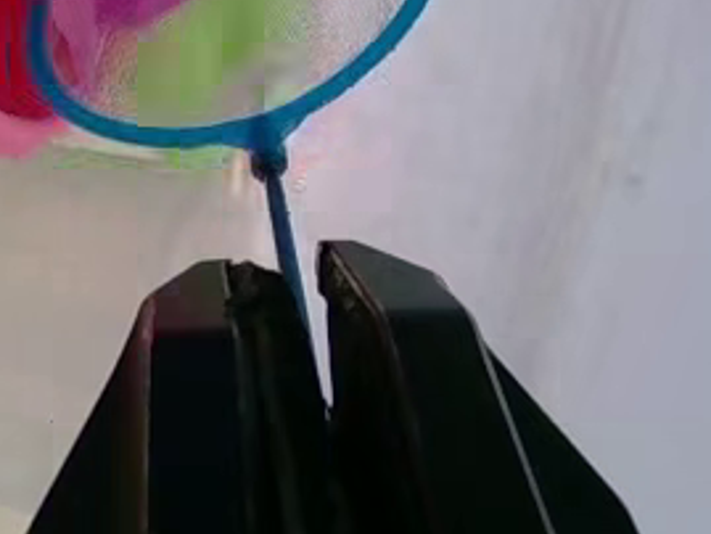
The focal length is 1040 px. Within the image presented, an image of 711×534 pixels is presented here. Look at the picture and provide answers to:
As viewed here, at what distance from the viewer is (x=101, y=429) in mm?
66

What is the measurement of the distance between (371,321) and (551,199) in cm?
75.6

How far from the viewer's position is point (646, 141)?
2.556 feet

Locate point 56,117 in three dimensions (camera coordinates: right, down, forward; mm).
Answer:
(-51, -26, 173)

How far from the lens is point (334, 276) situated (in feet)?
0.270

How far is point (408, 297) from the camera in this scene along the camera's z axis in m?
0.076

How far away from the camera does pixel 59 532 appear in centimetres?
6.3

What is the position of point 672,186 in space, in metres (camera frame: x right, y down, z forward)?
(0.226, -0.059, 0.778)

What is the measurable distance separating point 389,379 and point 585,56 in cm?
74.9

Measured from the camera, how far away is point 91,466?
0.213 ft

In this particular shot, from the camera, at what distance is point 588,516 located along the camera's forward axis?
2.58 inches

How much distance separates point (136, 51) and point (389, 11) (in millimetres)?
43

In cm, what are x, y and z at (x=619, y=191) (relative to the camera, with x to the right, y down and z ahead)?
(19.3, -5.7, 79.5)

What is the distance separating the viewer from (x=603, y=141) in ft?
2.593

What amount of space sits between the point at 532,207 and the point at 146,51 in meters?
0.675

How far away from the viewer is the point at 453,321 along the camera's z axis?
0.075 meters

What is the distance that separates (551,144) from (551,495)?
757 millimetres
